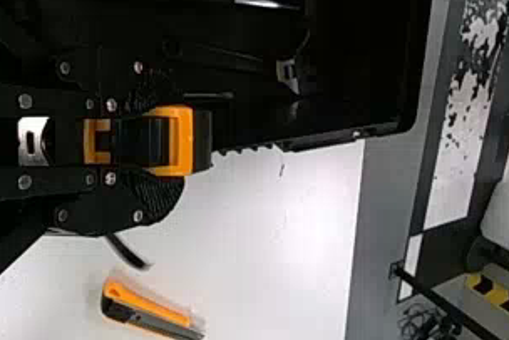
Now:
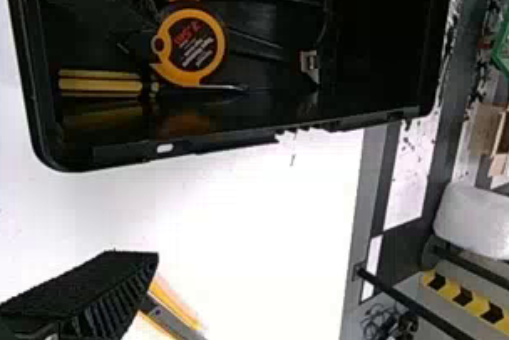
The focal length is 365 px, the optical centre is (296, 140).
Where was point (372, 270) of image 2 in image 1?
[410, 270]
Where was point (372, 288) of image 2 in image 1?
[410, 288]
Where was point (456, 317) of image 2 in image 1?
[501, 326]
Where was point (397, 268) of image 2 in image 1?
[439, 269]
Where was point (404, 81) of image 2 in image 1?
[384, 92]
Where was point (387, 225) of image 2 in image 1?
[428, 224]
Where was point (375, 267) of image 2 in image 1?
[414, 266]
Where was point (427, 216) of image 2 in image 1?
[474, 217]
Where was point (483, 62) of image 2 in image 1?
out of view
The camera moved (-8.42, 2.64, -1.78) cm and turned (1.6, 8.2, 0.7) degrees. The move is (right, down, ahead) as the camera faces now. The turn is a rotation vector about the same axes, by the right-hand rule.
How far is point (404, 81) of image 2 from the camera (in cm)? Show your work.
In image 1: (384, 92)
Lens distortion: small
Corrected for the turn = (384, 92) rotated by (-1.6, -8.2, -0.7) degrees = (330, 103)
Parallax in x = 330 - 404 = -74 px
Pixels from centre = 330 - 296 = 34 px
Depth = (focal length * move right - pixels from centre * move ahead) / parallax = (365 * (-8.42) - 34 * (-1.78)) / (-74) = (-3073.3 - (-60.52)) / (-74) = -3012.78 / (-74) = 40.7 cm
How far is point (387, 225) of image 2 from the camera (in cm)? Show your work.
In image 1: (428, 224)
Lens distortion: small
Corrected for the turn = (428, 224) rotated by (-1.6, -8.2, -0.7) degrees = (373, 230)
Parallax in x = 373 - 387 = -14 px
Pixels from centre = 373 - 296 = 77 px
Depth = (focal length * move right - pixels from centre * move ahead) / parallax = (365 * (-8.42) - 77 * (-1.78)) / (-14) = (-3073.3 - (-137.06)) / (-14) = -2936.24 / (-14) = 209.7 cm
